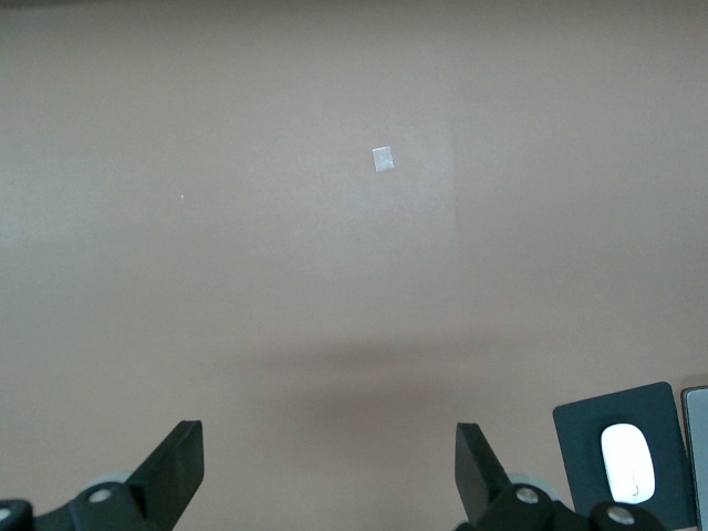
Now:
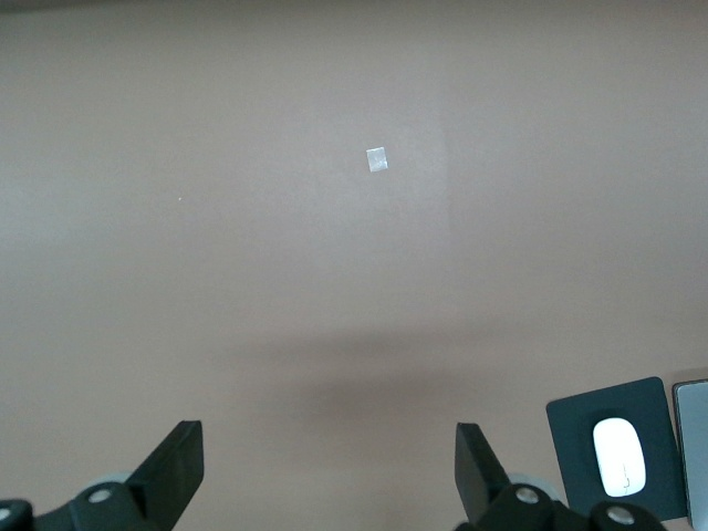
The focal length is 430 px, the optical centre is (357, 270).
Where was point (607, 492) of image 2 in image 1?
[615, 499]
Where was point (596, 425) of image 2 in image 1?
[604, 430]
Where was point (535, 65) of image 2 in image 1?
[544, 65]
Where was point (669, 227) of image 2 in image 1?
[679, 229]
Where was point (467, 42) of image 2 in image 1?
[475, 42]
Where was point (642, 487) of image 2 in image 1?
[651, 495]
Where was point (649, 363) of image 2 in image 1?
[658, 368]
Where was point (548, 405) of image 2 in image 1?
[555, 410]
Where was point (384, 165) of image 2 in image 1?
[390, 164]
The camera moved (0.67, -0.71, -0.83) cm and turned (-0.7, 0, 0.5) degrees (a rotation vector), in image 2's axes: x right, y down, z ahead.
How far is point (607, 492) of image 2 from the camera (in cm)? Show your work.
Match in image 1: (615, 499)
Lens distortion: small
Without the rotation = (615, 499) rotated by (0.7, 0, -0.5) degrees = (615, 490)
Shift in x = 615 - 607 = 8 px, too small to triangulate
Depth by eye ≈ 58.5 cm
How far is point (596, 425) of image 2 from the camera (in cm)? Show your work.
Match in image 1: (604, 430)
Lens distortion: small
Without the rotation = (604, 430) rotated by (0.7, 0, -0.5) degrees = (604, 422)
Shift in x = 604 - 596 = 8 px, too small to triangulate
Depth by eye ≈ 58.4 cm
